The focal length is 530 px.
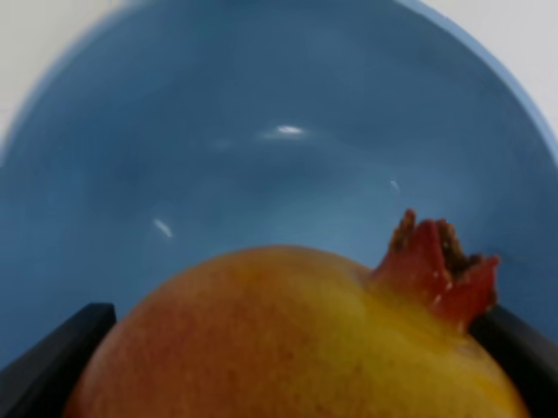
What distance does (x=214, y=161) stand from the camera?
0.252 m

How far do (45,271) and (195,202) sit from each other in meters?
0.072

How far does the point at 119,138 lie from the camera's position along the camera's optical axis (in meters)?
0.230

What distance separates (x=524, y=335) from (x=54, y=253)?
18.5 cm

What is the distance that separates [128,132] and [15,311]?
3.32 inches

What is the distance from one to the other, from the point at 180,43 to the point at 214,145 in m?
0.055

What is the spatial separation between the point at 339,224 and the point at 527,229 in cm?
9.0

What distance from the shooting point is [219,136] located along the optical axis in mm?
247

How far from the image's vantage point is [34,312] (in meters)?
0.210

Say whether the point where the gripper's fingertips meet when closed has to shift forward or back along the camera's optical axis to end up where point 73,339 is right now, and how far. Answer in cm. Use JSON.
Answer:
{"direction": "back", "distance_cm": 2.2}

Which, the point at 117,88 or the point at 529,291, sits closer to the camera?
the point at 529,291

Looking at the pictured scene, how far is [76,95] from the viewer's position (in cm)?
20.9

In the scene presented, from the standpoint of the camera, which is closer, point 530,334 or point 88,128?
point 530,334

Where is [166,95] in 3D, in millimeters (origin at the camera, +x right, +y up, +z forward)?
(-49, 49, 226)

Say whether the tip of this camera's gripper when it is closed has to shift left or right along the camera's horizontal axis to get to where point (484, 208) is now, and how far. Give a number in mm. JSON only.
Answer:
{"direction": "right", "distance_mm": 71}

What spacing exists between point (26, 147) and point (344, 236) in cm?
13.7

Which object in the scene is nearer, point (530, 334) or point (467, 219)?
point (530, 334)

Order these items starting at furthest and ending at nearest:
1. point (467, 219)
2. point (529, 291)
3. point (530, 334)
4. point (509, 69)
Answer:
point (509, 69) → point (467, 219) → point (529, 291) → point (530, 334)

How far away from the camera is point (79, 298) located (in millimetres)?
230

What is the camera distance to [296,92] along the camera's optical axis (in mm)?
230

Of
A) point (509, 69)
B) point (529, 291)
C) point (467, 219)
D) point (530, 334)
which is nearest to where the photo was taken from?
point (530, 334)

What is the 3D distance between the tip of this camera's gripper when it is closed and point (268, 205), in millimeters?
135

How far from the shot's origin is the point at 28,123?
20.3 cm

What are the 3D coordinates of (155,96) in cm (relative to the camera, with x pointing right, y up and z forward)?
(-5.3, 4.8, 22.5)

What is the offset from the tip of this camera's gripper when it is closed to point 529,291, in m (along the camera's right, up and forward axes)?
(0.075, 0.004, 0.048)

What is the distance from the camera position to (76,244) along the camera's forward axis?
231 mm

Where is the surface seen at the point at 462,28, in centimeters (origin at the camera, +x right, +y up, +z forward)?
(8.4, 8.4, 24.8)
